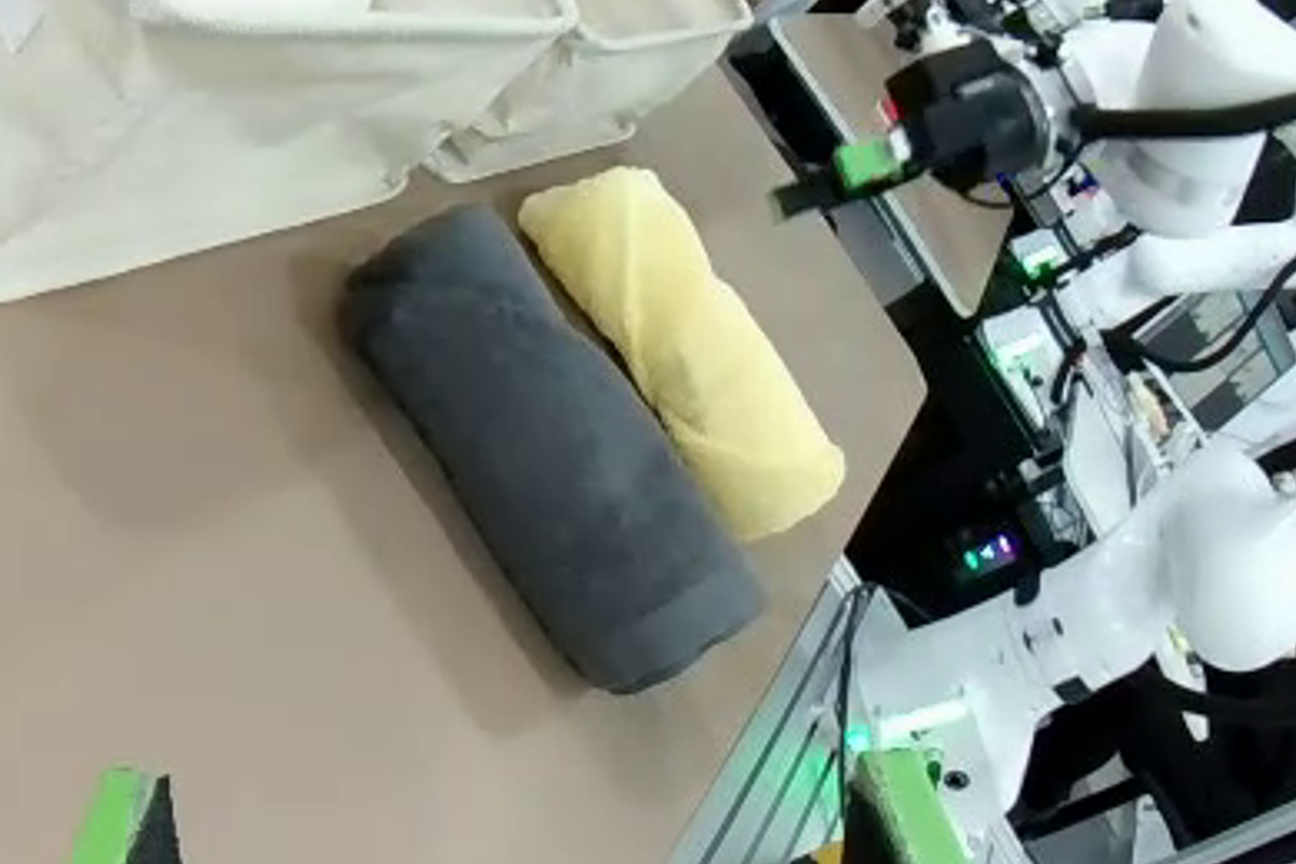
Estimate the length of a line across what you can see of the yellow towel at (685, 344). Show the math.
Actual size ≈ 21.6 cm
Edge pixels: (578, 183), (803, 520)
Apparent size = √((803 − 578)² + (520 − 183)²) = 405 px
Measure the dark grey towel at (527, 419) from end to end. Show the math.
Actual size ≈ 20.4 cm
Edge pixels: (406, 237), (690, 663)
Apparent size = √((690 − 406)² + (663 − 237)²) = 512 px
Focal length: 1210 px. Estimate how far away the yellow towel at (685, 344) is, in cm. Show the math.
Depth = focal length × actual size / apparent size = 1210 × 21.6 / 405 = 64.5 cm
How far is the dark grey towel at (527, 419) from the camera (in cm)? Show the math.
Depth = focal length × actual size / apparent size = 1210 × 20.4 / 512 = 48.2 cm
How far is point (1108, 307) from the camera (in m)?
1.84
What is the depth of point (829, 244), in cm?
108.0
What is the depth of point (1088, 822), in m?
2.63
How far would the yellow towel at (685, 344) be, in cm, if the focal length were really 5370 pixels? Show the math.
Depth = focal length × actual size / apparent size = 5370 × 21.6 / 405 = 286.4 cm
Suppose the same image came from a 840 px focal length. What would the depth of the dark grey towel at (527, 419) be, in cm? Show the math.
Depth = focal length × actual size / apparent size = 840 × 20.4 / 512 = 33.5 cm
